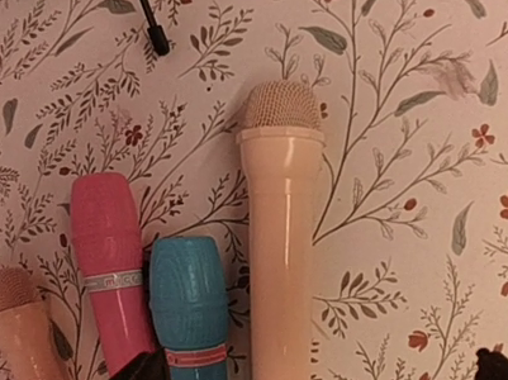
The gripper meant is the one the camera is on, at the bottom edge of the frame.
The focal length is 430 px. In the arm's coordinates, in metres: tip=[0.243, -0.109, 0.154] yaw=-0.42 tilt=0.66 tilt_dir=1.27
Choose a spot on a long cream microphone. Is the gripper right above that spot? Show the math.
Long cream microphone: pixel (280, 139)
Going straight down, the gripper lands at: (344, 303)
Gap right in the picture ≈ -0.030 m
Gap up in the picture ≈ 0.086 m
Picture right, in the arm's axes = (cos(yaw), sin(yaw)) = (cos(-0.42), sin(-0.42)) = (0.913, -0.408)
Picture up, in the arm's axes = (-sin(yaw), cos(yaw)) = (0.408, 0.913)
Move = gap right × picture right + gap up × picture up = -0.030 × (0.913, -0.408) + 0.086 × (0.408, 0.913) = (0.008, 0.091) m
New position = tip + move = (0.243, -0.109) + (0.008, 0.091) = (0.251, -0.018) m
Length of the move = √(0.008² + 0.091²) = 0.091 m
Lined up (within 0.02 m)? 0.091 ≥ 0.02, so no
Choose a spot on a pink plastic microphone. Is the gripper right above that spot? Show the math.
Pink plastic microphone: pixel (107, 236)
Going straight down, the gripper lands at: (344, 303)
Gap right in the picture ≈ -0.133 m
Gap up in the picture ≈ 0.036 m
Picture right, in the arm's axes = (cos(yaw), sin(yaw)) = (cos(-0.42), sin(-0.42)) = (0.913, -0.408)
Picture up, in the arm's axes = (-sin(yaw), cos(yaw)) = (0.408, 0.913)
Move = gap right × picture right + gap up × picture up = -0.133 × (0.913, -0.408) + 0.036 × (0.408, 0.913) = (-0.107, 0.087) m
New position = tip + move = (0.243, -0.109) + (-0.107, 0.087) = (0.136, -0.022) m
Length of the move = √((-0.107)² + 0.087²) = 0.138 m
Lined up (within 0.02 m)? 0.138 ≥ 0.02, so no
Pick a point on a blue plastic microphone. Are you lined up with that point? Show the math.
Blue plastic microphone: pixel (188, 285)
Going straight down, the gripper lands at: (344, 303)
Gap right in the picture ≈ -0.080 m
Gap up in the picture ≈ 0.012 m
Picture right, in the arm's axes = (cos(yaw), sin(yaw)) = (cos(-0.42), sin(-0.42)) = (0.913, -0.408)
Picture up, in the arm's axes = (-sin(yaw), cos(yaw)) = (0.408, 0.913)
Move = gap right × picture right + gap up × picture up = -0.080 × (0.913, -0.408) + 0.012 × (0.408, 0.913) = (-0.068, 0.044) m
New position = tip + move = (0.243, -0.109) + (-0.068, 0.044) = (0.175, -0.065) m
Length of the move = √((-0.068)² + 0.044²) = 0.081 m
Lined up (within 0.02 m)? 0.081 ≥ 0.02, so no
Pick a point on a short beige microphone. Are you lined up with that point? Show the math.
Short beige microphone: pixel (15, 317)
Going straight down, the gripper lands at: (344, 303)
Gap right in the picture ≈ -0.206 m
Gap up in the picture ≈ -0.022 m
Picture right, in the arm's axes = (cos(yaw), sin(yaw)) = (cos(-0.42), sin(-0.42)) = (0.913, -0.408)
Picture up, in the arm's axes = (-sin(yaw), cos(yaw)) = (0.408, 0.913)
Move = gap right × picture right + gap up × picture up = -0.206 × (0.913, -0.408) + (-0.022) × (0.408, 0.913) = (-0.197, 0.064) m
New position = tip + move = (0.243, -0.109) + (-0.197, 0.064) = (0.046, -0.045) m
Length of the move = √((-0.197)² + 0.064²) = 0.207 m
Lined up (within 0.02 m)? 0.207 ≥ 0.02, so no
